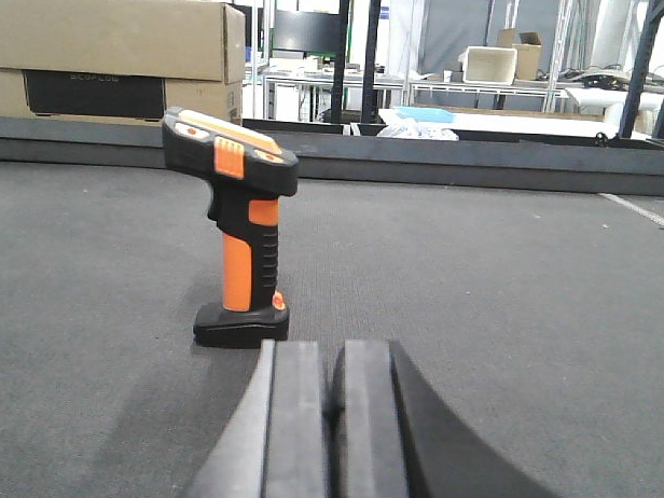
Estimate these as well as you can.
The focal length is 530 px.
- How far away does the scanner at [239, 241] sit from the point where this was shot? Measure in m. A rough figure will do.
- ~0.42 meters
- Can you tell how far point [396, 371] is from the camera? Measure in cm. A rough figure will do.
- ~10 centimeters
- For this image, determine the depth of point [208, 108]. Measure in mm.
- ~996 millimeters
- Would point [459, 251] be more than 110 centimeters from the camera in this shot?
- No
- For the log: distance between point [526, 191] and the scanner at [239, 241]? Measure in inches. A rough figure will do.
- ~28 inches
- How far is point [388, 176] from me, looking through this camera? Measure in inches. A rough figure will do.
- ~39 inches
